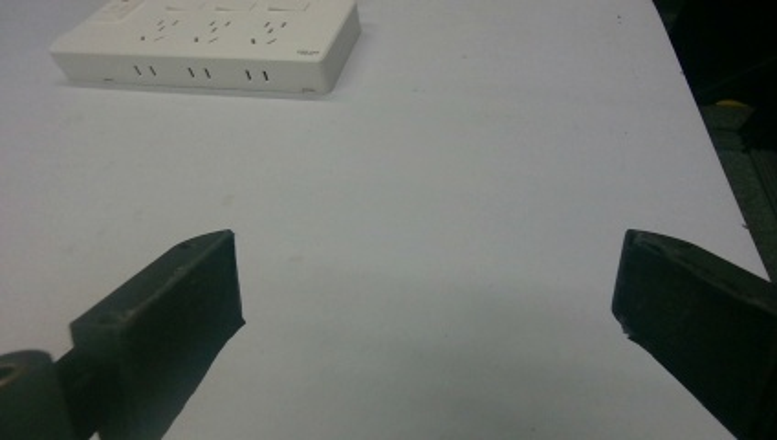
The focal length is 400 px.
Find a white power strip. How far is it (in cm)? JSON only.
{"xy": [255, 44], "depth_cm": 26.6}
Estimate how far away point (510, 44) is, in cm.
28.9
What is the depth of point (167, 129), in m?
0.26
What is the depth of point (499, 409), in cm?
14.0
